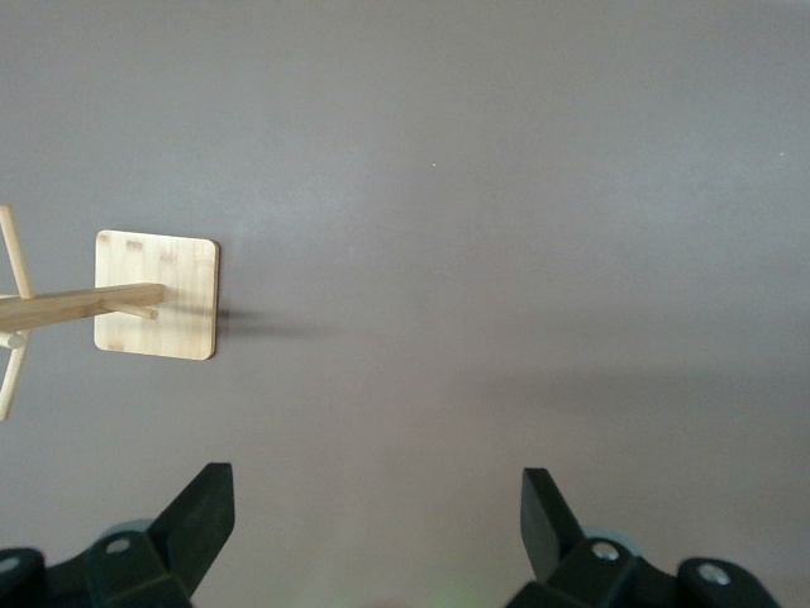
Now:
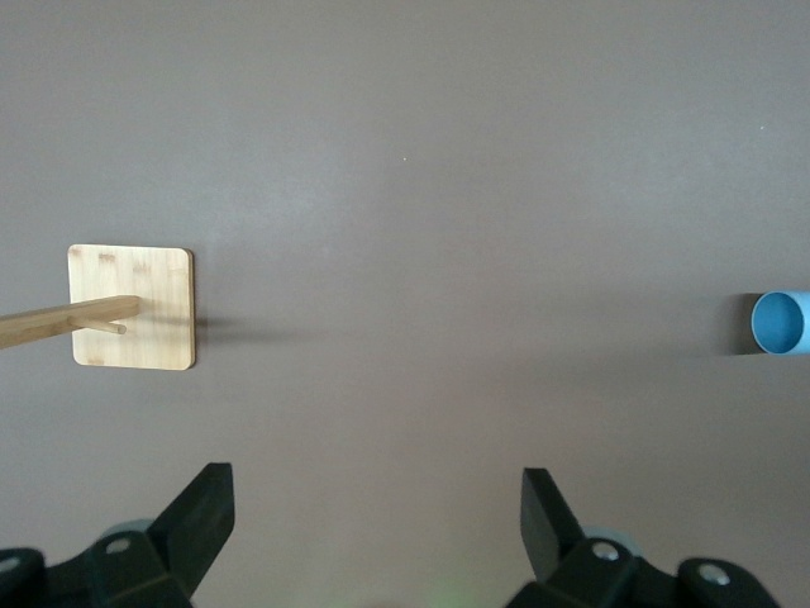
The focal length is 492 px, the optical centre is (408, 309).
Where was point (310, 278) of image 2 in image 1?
[334, 275]
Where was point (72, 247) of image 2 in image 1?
[101, 233]
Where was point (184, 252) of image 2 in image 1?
[211, 243]
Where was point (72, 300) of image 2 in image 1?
[97, 285]
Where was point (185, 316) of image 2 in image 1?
[208, 306]
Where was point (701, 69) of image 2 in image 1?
[726, 94]
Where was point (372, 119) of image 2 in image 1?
[404, 124]
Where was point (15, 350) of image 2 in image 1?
[36, 331]
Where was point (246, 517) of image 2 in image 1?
[252, 515]
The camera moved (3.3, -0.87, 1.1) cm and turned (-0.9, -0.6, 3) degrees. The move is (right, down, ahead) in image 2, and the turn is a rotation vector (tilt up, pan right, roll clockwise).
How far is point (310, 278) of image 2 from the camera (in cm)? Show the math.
In image 1: (334, 275)
Lens distortion: small
Without the rotation = (334, 275) rotated by (0.9, 0.6, -3) degrees = (337, 271)
Shift in x = 337 - 310 = 27 px
Pixels from centre = 337 - 408 = -71 px
Depth = (focal length × move right - pixels from centre × move ahead) / shift = (492 × 3.3 - (-71) × 1.1) / 27 = (1623.6 - (-78.1)) / 27 = 1701.7 / 27 = 63.0 cm
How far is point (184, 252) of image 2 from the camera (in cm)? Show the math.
In image 1: (211, 243)
Lens distortion: small
Without the rotation = (211, 243) rotated by (0.9, 0.6, -3) degrees = (213, 246)
Shift in x = 213 - 184 = 29 px
Pixels from centre = 213 - 408 = -195 px
Depth = (focal length × move right - pixels from centre × move ahead) / shift = (492 × 3.3 - (-195) × 1.1) / 29 = (1623.6 - (-214.5)) / 29 = 1838.1 / 29 = 63.4 cm
